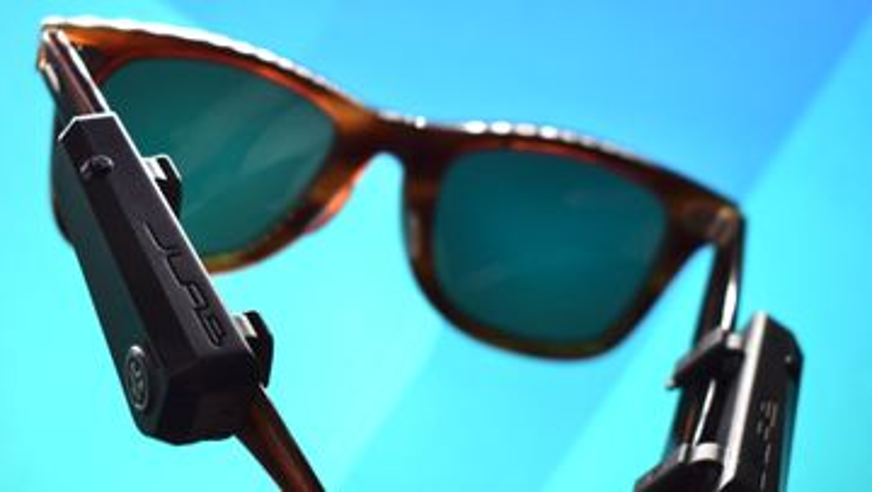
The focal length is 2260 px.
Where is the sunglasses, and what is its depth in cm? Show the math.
Location: (461, 190)
Opposite edges: (44, 25), (732, 296)
Span in the image = √((732 − 44)² + (296 − 25)²) = 739 px
Physical span ≈ 14.9 cm
Depth = focal length × physical span / span in the image = 2260 × 14.9 / 739 = 45.6 cm
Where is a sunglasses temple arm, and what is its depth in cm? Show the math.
Location: (708, 325)
Opposite edges: (691, 442), (739, 216)
Span in the image = √((739 − 691)² + (442 − 216)²) = 231 px
Physical span ≈ 4.3 cm
Depth = focal length × physical span / span in the image = 2260 × 4.3 / 231 = 42.1 cm
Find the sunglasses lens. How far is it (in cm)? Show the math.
Location: (224, 144)
Opposite edges: (124, 66), (296, 202)
Span in the image = √((296 − 124)² + (202 − 66)²) = 219 px
Physical span ≈ 4.0 cm
Depth = focal length × physical span / span in the image = 2260 × 4.0 / 219 = 41.3 cm
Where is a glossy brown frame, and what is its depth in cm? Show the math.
Location: (427, 173)
Opposite edges: (44, 27), (737, 279)
Span in the image = √((737 − 44)² + (279 − 27)²) = 737 px
Physical span ≈ 14.6 cm
Depth = focal length × physical span / span in the image = 2260 × 14.6 / 737 = 44.8 cm
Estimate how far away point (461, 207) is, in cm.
46.3
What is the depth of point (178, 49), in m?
0.39
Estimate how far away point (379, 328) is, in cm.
47.4
